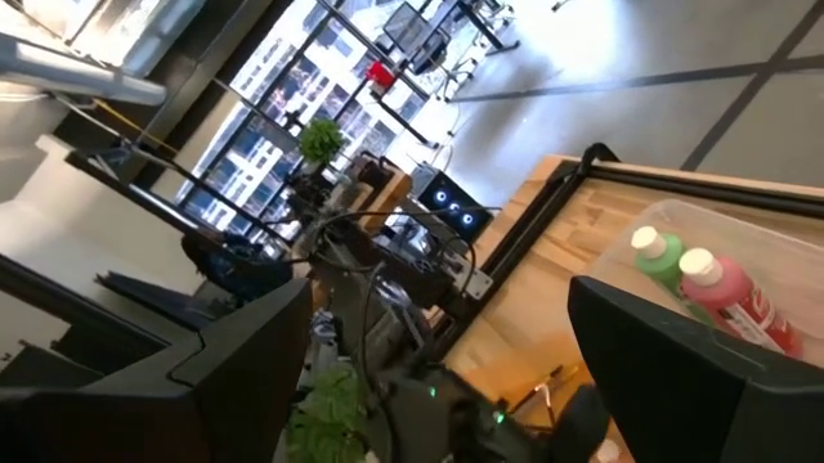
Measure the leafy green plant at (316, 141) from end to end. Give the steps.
True size ~ 19.6 cm
Edges: (299, 141), (343, 141)
Size in the image = 343 - 299 = 44 px
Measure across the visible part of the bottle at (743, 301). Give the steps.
True size ~ 4.3 cm
Edges: (725, 324), (756, 286)
Size in the image = sqrt((756 - 725)**2 + (324 - 286)**2) = 49 px
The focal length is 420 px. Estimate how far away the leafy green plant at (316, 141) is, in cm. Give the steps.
Depth = focal length * true size / size in the image = 420 * 19.6 / 44 = 187.1 cm
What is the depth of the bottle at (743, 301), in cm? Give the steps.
Depth = focal length * true size / size in the image = 420 * 4.3 / 49 = 36.9 cm
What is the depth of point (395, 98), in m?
4.43
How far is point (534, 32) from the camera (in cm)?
425.0
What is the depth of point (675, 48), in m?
2.36
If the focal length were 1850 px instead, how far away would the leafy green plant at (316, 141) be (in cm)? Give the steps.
Depth = focal length * true size / size in the image = 1850 * 19.6 / 44 = 824.1 cm
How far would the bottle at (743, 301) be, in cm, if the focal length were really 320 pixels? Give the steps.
Depth = focal length * true size / size in the image = 320 * 4.3 / 49 = 28.1 cm
